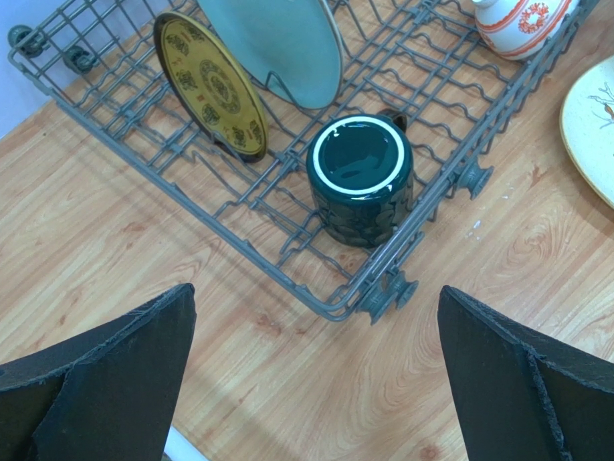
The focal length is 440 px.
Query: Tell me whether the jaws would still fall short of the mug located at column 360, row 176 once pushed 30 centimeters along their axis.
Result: no
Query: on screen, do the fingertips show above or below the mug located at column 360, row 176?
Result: below
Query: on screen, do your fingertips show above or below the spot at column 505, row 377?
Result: above
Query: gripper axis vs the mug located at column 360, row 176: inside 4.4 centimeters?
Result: no
